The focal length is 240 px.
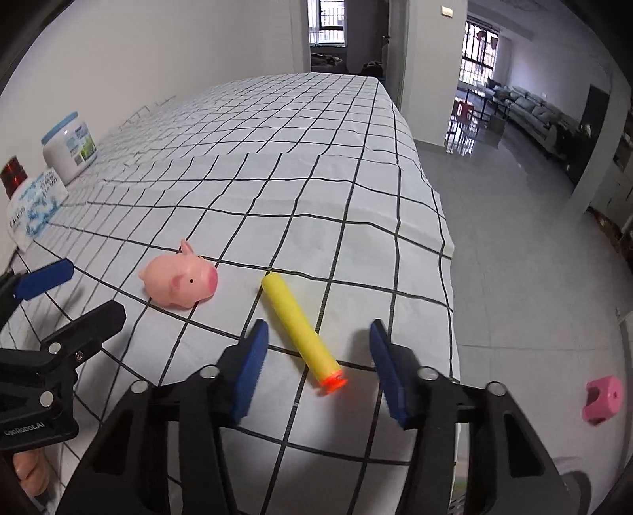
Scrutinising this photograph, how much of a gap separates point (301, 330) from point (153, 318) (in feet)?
0.331

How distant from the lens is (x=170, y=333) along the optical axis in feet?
0.412

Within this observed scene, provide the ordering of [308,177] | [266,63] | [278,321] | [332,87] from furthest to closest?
[266,63], [332,87], [308,177], [278,321]

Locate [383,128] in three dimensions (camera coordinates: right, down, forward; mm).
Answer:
(91, -196, 287)

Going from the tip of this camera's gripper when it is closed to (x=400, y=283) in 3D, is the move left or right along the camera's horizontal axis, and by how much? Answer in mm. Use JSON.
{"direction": "right", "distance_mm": 49}

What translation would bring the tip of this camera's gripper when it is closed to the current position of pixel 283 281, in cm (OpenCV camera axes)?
(-2.0, -3.0, 0.7)

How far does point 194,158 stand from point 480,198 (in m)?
1.776

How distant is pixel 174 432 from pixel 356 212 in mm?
184

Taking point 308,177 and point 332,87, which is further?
point 332,87

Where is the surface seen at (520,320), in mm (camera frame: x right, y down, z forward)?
(992, 243, 859)

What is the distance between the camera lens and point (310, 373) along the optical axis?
0.113 metres

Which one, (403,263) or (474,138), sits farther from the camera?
(474,138)

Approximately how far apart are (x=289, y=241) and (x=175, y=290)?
80mm

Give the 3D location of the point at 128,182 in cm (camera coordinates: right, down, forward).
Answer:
(-26.2, -12.2, 24.4)

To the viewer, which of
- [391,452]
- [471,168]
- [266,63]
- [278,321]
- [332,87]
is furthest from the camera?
[471,168]

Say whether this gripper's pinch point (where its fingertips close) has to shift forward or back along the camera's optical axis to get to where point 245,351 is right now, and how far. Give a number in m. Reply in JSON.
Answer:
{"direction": "back", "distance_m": 0.039}

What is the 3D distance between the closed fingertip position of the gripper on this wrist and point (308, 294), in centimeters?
2.5

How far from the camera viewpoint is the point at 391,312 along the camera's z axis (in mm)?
131

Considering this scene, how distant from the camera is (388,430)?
9.4 centimetres

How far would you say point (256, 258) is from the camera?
15.7cm

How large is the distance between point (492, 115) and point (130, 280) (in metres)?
4.192

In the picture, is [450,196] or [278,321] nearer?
[278,321]

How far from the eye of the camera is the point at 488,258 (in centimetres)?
108.0

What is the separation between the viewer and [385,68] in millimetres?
2388

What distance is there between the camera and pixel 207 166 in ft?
0.782

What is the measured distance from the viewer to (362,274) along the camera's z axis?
14.5 centimetres

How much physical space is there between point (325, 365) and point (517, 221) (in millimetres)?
1860
